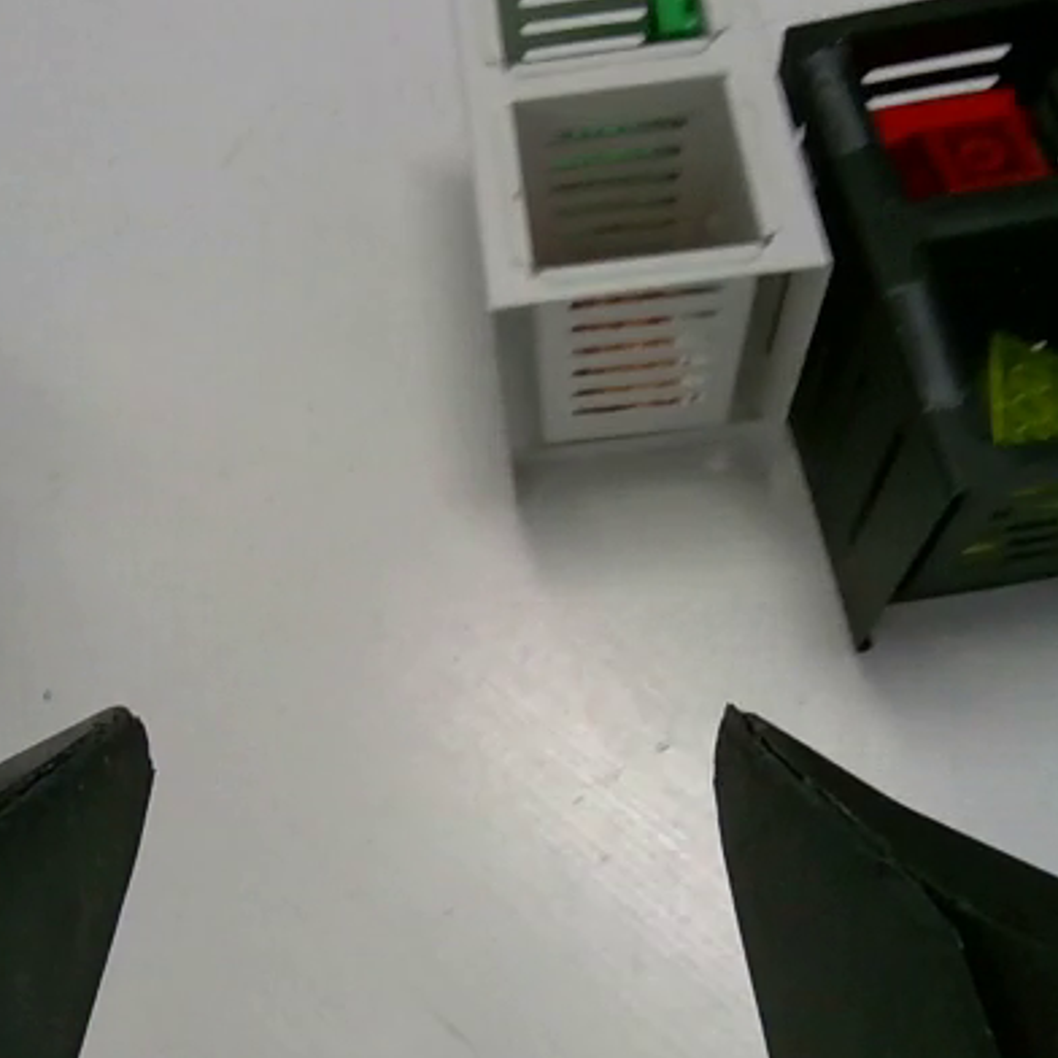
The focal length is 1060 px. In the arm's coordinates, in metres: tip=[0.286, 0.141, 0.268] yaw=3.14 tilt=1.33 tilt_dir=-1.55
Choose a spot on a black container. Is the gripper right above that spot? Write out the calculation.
Black container: at (1048, 230)
Where the gripper would land: (532, 966)
Error right in the image ≈ 0.173 m
Error up in the image ≈ 0.200 m
Image right, in the arm's axes = (cos(yaw), sin(yaw)) = (cos(3.14), sin(3.14)) = (-1.000, 0.002)
Image up, in the arm's axes = (-sin(yaw), cos(yaw)) = (-0.002, -1.000)
Move = error right · image right + error up · image up = 0.173 · (-1.000, 0.002) + 0.200 · (-0.002, -1.000) = (-0.173, -0.200) m
Goal = tip + move = (0.286, 0.141) + (-0.173, -0.200) = (0.113, -0.059) m
Distance to move = √((-0.173)² + (-0.200)²) = 0.264 m
Lined up (within 0.02 m)? 0.264 ≥ 0.02, so no
